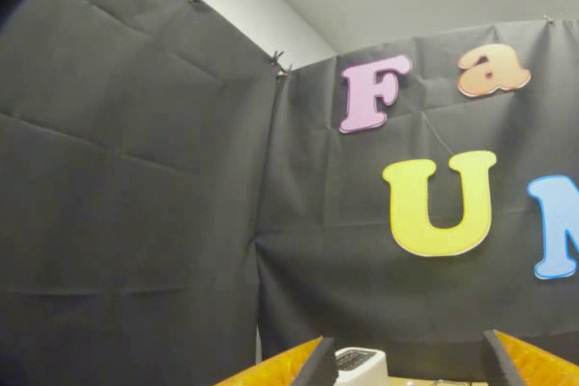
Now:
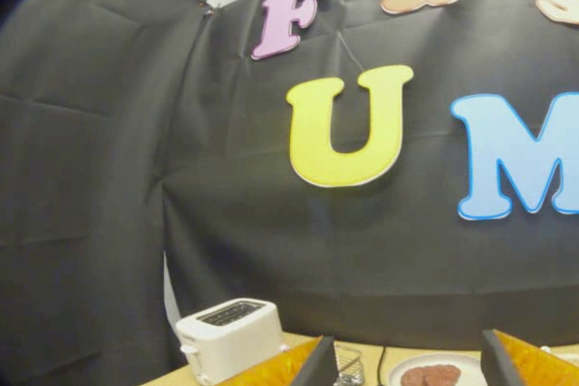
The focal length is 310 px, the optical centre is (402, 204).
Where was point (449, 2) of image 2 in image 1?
[518, 86]
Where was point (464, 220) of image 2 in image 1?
[539, 279]
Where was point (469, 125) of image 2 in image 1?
[543, 203]
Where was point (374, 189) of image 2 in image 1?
[466, 256]
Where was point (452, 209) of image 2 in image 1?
[529, 271]
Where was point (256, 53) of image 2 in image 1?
[344, 127]
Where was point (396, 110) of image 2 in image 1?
[484, 192]
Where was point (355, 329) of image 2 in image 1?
[451, 369]
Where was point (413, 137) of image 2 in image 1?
[498, 213]
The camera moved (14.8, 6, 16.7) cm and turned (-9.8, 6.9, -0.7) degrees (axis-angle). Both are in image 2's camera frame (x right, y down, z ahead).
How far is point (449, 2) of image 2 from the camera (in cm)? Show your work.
In image 1: (518, 86)
Lens distortion: too large to triangulate
Estimated depth ~ 71.8 cm
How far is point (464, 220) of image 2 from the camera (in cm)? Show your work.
In image 1: (539, 279)
Lens distortion: too large to triangulate
Estimated depth ~ 69.0 cm
